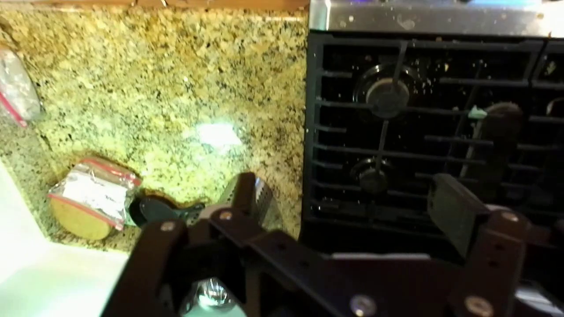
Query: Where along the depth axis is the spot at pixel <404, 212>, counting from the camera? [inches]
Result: about 30.3 inches
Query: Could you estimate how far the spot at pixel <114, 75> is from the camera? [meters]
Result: about 0.707 meters
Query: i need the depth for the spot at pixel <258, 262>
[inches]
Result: about 3.6 inches
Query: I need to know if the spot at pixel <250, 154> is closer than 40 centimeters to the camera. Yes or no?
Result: no
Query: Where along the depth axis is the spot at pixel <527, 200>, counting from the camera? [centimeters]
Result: about 68.9 centimeters
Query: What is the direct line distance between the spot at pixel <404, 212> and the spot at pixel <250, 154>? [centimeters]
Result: about 38.9 centimeters
